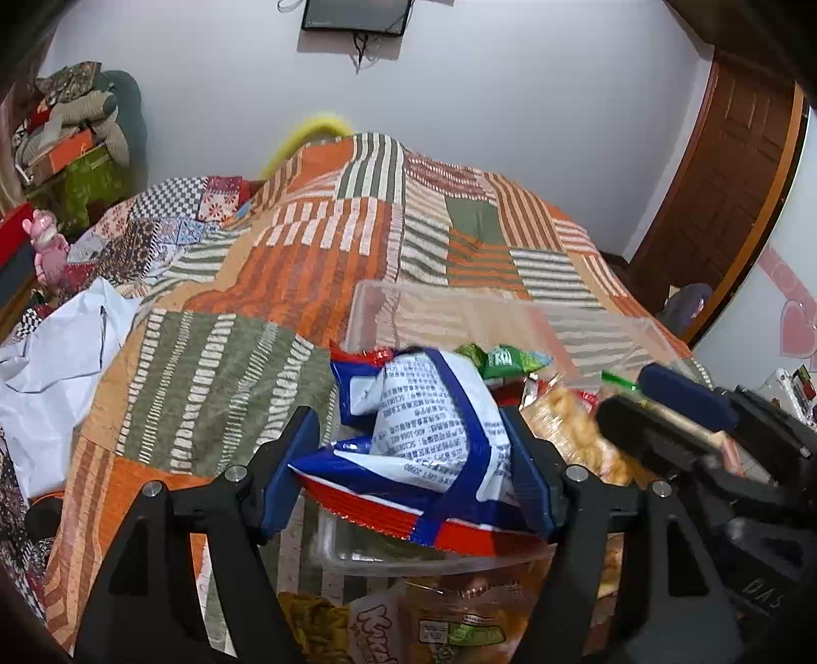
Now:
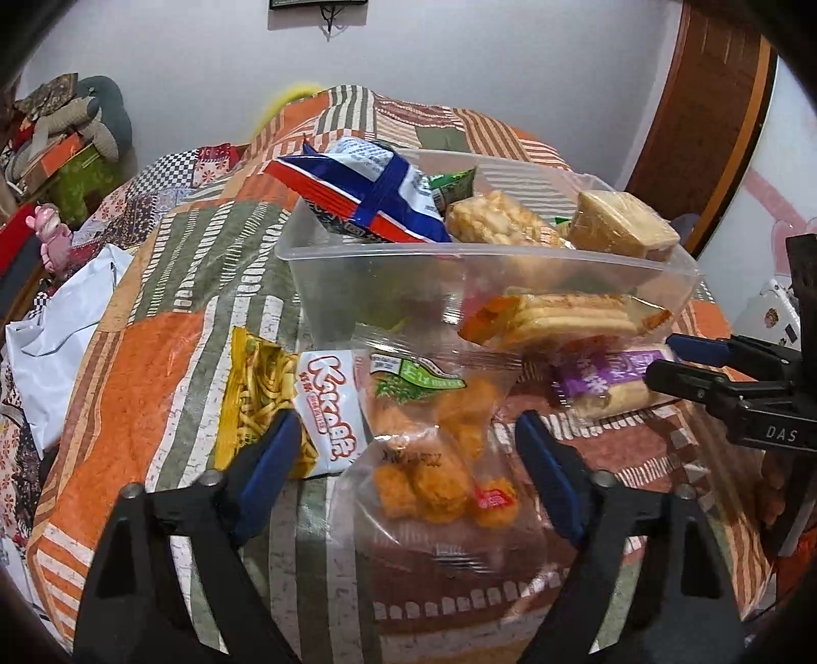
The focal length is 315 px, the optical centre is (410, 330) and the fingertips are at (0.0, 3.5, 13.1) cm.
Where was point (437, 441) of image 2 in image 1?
out of view
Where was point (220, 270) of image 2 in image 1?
[222, 431]
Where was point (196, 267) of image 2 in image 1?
[193, 414]
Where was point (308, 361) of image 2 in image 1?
[357, 613]
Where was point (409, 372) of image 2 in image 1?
[455, 635]
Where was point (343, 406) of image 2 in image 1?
[391, 645]
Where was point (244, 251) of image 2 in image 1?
[250, 409]
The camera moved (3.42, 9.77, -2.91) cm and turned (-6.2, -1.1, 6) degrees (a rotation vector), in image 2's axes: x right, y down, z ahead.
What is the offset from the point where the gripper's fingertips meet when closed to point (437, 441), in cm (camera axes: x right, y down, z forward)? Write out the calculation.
Same point in image 1: out of view, so can't triangulate
Depth by eye ≈ 10.3 cm
Right of the camera ≈ 0.9 cm
Down from the camera ≈ 3.8 cm
From the fingertips = (right, down, depth) - fingertips = (0.9, 3.8, 10.3) - (0.0, 3.5, 13.1) = (0.9, 0.3, -2.8) cm
Is that point where the fingertips would close? maybe
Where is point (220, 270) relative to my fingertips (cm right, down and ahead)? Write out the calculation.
Same point in image 1: (222, 431)
Lens distortion: too large to triangulate
Depth by eye ≈ 19.3 cm
Right of the camera ≈ -13.6 cm
Down from the camera ≈ -4.2 cm
From the fingertips = (right, down, depth) - fingertips = (-13.6, -4.2, 19.3) - (0.0, 3.5, 13.1) = (-13.6, -7.7, 6.2) cm
Is that point where the fingertips would close? no
